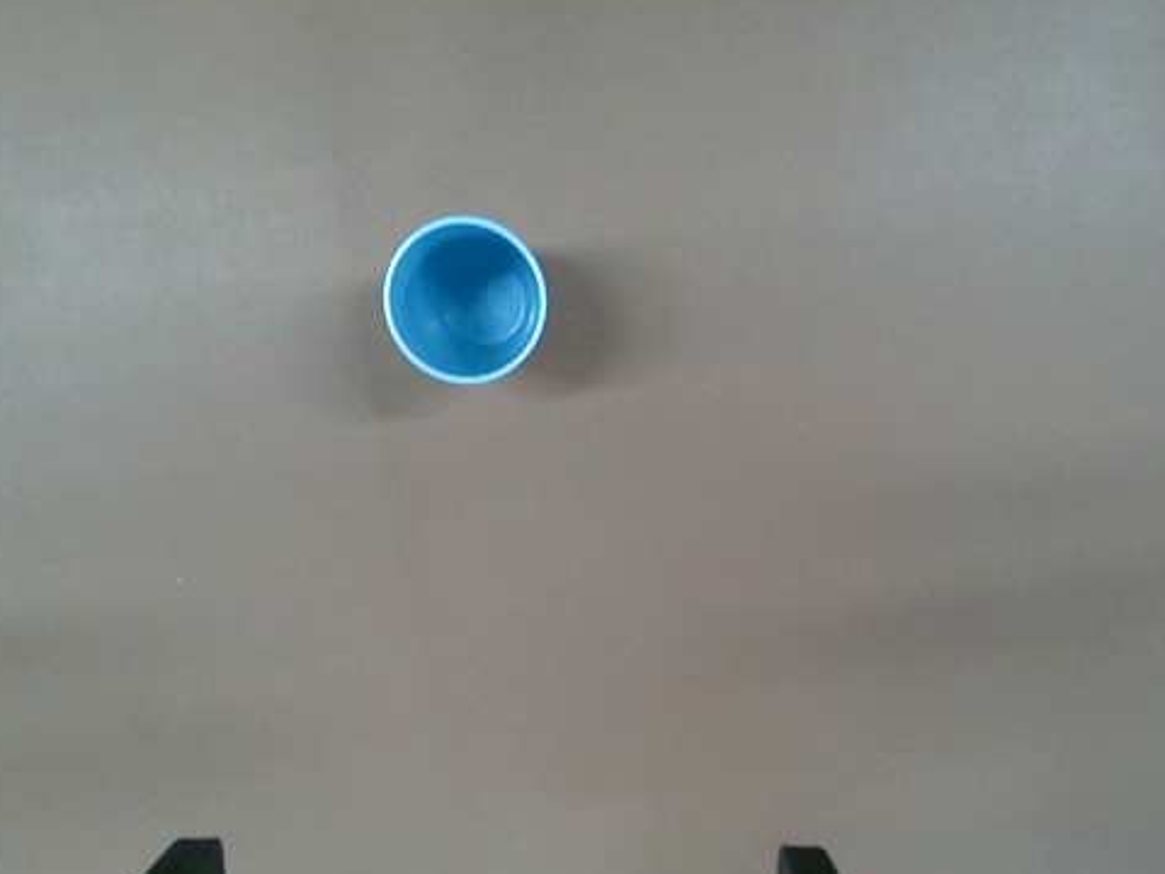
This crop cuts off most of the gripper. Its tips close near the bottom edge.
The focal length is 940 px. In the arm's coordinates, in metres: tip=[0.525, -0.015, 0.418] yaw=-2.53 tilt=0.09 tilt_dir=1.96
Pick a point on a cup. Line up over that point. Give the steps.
Cup: pixel (464, 299)
Spot straight below the gripper: (560, 483)
Error right in the picture ≈ -0.055 m
Error up in the picture ≈ 0.110 m
Picture right, in the arm's axes = (cos(yaw), sin(yaw)) = (cos(-2.53), sin(-2.53)) = (-0.819, -0.574)
Picture up, in the arm's axes = (-sin(yaw), cos(yaw)) = (0.574, -0.819)
Move = error right × picture right + error up × picture up = -0.055 × (-0.819, -0.574) + 0.110 × (0.574, -0.819) = (0.108, -0.059) m
Goal = tip + move = (0.525, -0.015) + (0.108, -0.059) = (0.633, -0.074) m
Length of the move = √(0.108² + (-0.059)²) = 0.123 m
Already lined up (within 0.02 m)? 0.123 ≥ 0.02, so no
